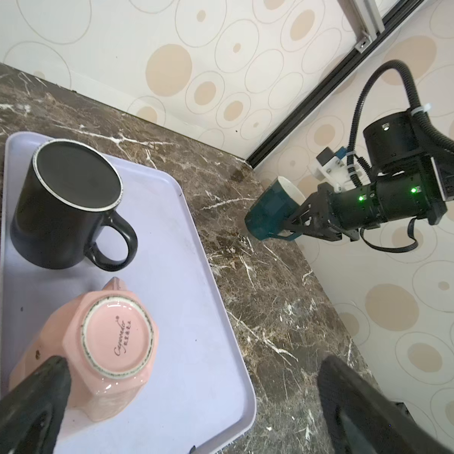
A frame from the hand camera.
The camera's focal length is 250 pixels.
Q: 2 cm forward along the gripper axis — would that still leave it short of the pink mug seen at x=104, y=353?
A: yes
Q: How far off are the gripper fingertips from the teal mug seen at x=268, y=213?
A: Around 43.5 cm to the teal mug seen at x=268, y=213.
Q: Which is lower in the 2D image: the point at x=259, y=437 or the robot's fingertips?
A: In the 2D image, the point at x=259, y=437 appears lower than the robot's fingertips.
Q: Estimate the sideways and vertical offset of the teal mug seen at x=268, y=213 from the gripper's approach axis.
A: Aligning the claw with the teal mug seen at x=268, y=213 in the tool frame takes 15.4 cm to the right and 11.2 cm down.
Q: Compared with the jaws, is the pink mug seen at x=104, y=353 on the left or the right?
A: It's left for the pink mug seen at x=104, y=353.
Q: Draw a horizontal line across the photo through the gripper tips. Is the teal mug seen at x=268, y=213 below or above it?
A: The teal mug seen at x=268, y=213 appears above the gripper tips in the photo.
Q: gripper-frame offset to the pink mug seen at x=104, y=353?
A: In the gripper's frame, the offset from the fingertips to the pink mug seen at x=104, y=353 is 5.0 cm to the left, 3.9 cm down and 4.1 cm forward.
